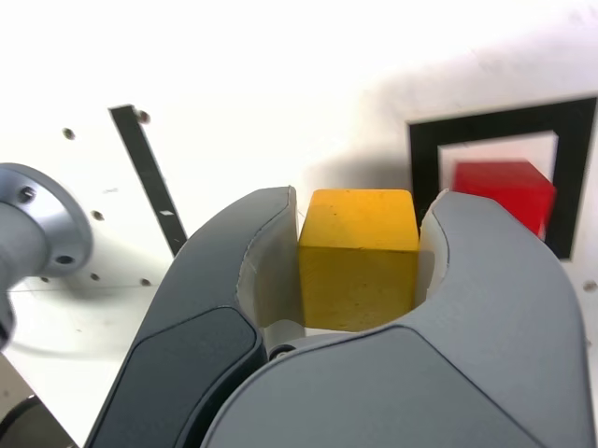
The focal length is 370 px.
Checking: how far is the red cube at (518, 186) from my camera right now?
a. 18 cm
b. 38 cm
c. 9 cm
a
